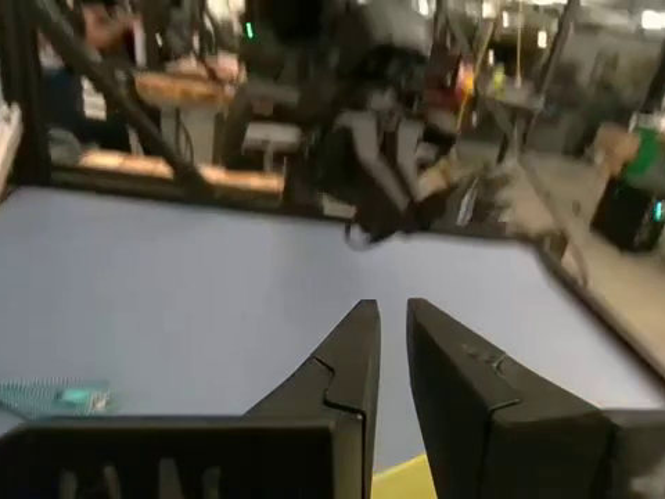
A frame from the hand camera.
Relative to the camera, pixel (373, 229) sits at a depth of 26 cm.
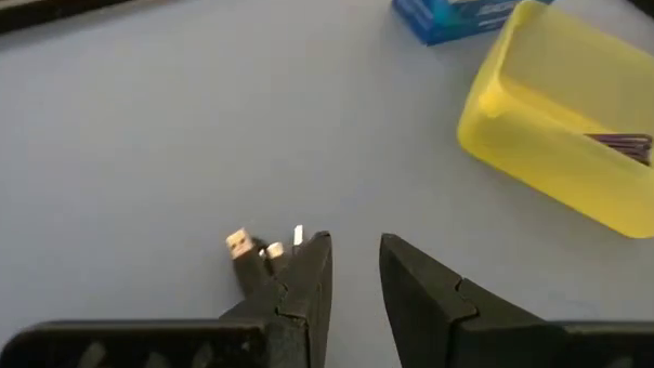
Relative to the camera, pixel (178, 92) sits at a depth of 25 cm.
